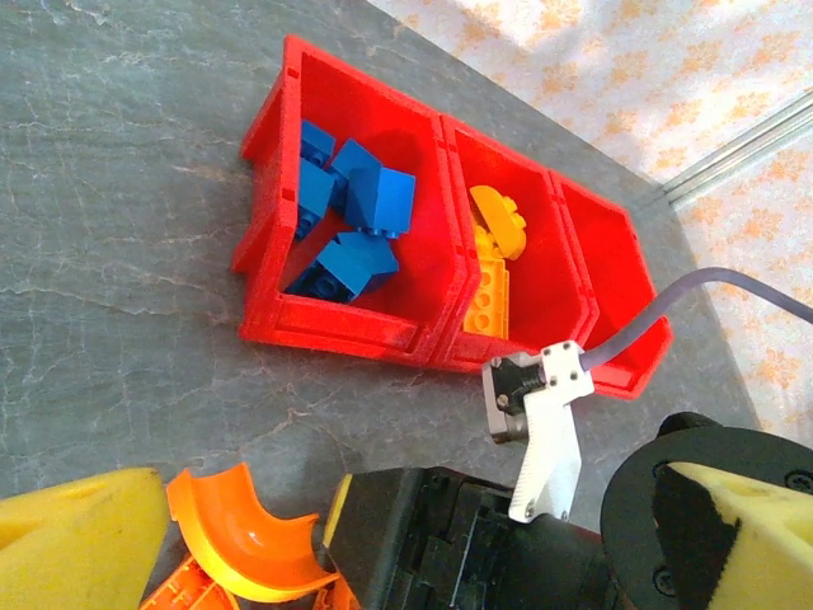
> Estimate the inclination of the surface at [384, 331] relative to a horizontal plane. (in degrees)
54
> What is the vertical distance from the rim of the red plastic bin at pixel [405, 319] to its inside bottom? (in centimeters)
7.6
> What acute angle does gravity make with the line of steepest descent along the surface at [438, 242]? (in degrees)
3
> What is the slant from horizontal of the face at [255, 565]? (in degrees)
43
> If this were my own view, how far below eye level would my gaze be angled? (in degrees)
44
